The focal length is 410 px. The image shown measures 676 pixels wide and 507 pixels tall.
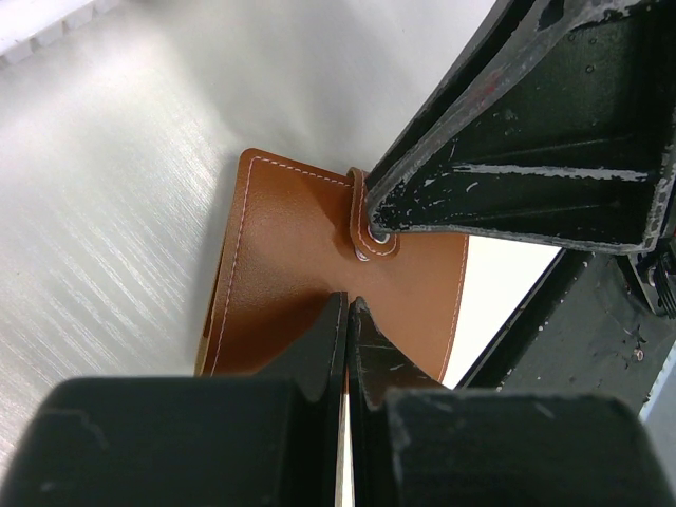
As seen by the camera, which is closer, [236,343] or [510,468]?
[510,468]

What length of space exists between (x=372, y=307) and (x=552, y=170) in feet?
0.261

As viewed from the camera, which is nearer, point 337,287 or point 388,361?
point 388,361

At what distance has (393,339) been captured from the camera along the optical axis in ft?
0.538

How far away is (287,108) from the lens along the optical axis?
0.155 metres

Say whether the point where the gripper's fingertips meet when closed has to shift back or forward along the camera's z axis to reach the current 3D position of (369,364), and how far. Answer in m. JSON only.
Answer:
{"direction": "back", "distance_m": 0.064}

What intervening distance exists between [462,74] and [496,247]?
119 mm

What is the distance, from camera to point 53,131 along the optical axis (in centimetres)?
11.9

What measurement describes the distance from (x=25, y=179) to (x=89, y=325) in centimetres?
4.6

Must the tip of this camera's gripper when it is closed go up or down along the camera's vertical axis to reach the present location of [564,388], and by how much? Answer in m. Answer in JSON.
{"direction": "down", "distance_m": 0.059}

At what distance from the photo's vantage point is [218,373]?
132 millimetres

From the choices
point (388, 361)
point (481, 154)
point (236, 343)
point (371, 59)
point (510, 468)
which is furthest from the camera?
point (371, 59)

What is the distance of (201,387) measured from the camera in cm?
3.3

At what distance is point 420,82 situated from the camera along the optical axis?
7.31 inches

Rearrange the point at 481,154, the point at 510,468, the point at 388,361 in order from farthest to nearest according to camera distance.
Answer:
the point at 481,154, the point at 388,361, the point at 510,468

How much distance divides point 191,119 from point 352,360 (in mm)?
99

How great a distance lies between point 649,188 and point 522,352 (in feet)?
0.473

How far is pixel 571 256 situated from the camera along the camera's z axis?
9.75 inches

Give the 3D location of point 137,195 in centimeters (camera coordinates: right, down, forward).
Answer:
(-6.5, -1.9, 13.0)

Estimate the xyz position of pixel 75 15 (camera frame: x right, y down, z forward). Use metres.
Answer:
(-0.077, -0.068, 0.117)

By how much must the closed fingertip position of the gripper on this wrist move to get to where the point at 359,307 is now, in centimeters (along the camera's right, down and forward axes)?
(0.4, -0.3, -2.1)

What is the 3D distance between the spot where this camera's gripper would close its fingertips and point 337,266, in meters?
0.015

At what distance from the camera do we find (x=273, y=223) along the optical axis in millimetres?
139

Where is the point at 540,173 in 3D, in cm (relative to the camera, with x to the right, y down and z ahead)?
(5.2, -2.1, 10.8)

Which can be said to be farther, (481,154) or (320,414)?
(481,154)

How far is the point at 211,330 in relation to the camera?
0.131 metres

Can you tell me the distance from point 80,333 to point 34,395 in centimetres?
2.0
